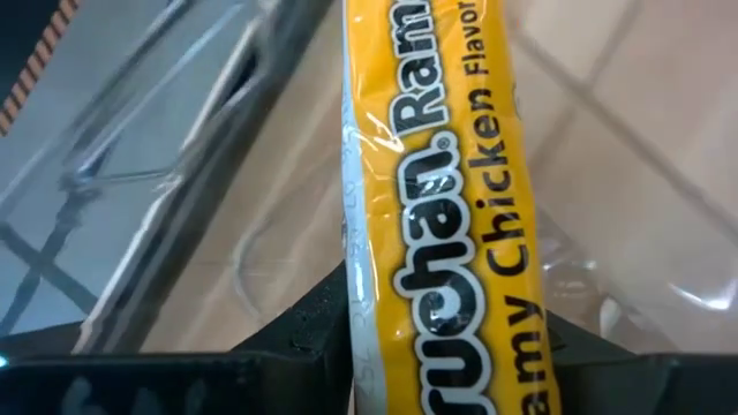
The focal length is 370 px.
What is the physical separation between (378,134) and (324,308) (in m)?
0.04

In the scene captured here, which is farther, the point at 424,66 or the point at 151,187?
the point at 151,187

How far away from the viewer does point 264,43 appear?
0.685 feet

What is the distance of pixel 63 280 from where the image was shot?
24.7cm

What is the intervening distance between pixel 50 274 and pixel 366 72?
29.2cm

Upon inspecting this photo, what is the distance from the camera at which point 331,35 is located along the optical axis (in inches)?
8.11

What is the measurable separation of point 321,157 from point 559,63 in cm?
12.5

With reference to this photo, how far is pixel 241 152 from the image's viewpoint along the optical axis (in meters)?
0.22

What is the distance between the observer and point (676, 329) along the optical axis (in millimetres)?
152

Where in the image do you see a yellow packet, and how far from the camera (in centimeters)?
(444, 208), 5.8 centimeters

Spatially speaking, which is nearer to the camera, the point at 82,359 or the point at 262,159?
the point at 82,359

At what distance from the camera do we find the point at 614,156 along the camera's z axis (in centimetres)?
16.3

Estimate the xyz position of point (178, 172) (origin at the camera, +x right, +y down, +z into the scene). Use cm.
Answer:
(-11.6, -2.3, 22.2)

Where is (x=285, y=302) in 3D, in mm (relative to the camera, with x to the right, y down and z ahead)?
(-47, 50, 202)

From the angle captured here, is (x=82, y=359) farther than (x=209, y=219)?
No

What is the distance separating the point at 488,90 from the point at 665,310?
0.495 feet

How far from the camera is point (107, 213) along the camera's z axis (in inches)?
9.47

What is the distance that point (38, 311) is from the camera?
9.87 inches
